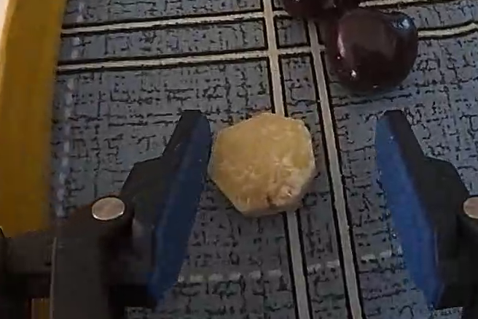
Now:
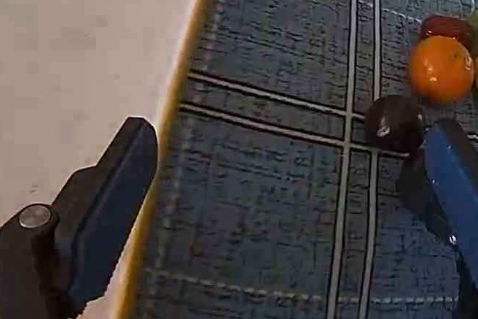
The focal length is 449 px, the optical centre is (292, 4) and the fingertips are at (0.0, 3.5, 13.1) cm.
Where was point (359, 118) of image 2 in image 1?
[284, 14]
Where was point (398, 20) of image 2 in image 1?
out of view
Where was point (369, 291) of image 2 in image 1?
[354, 248]
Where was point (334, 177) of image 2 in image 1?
[263, 100]
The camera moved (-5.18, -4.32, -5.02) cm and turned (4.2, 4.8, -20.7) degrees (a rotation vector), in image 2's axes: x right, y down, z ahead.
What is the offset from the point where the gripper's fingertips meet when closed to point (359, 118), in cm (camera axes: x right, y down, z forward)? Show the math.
Same point in image 1: (284, 14)
Lens distortion: small
Corrected for the turn = (284, 14) rotated by (-4.2, -4.8, 20.7) degrees = (238, 36)
Disparity in x = 238 - 359 = -121 px
Pixels from centre = 238 - 292 = -54 px
Depth = (focal length * move right - pixels from centre * move ahead) / disparity = (449 * (-5.18) - (-54) * (-5.02)) / (-121) = (-2325.82 - 271.08) / (-121) = -2596.9 / (-121) = 21.5 cm
Right of the camera ~ 3.3 cm
Down from the camera ~ 5.6 cm
Offset = (right, down, depth) - fingertips = (3.3, 5.6, 21.5) - (0.0, 3.5, 13.1) = (3.3, 2.1, 8.4) cm
If I closed now, would that point be between the fingertips? no
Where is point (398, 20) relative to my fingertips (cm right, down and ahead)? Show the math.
Same point in image 1: out of view, so can't triangulate
Estimated depth ~ 25.5 cm
Right of the camera = (x - centre x) * depth / focal length = (398 - 292) * 25.5 / 449 = 6.0 cm
Down from the camera = (y - centre y) * depth / focal length = (20 - 4) * 25.5 / 449 = 0.9 cm
Offset = (right, down, depth) - fingertips = (6.0, 0.9, 25.5) - (0.0, 3.5, 13.1) = (6.0, -2.6, 12.4) cm
If I closed now, would that point be between the fingertips? no
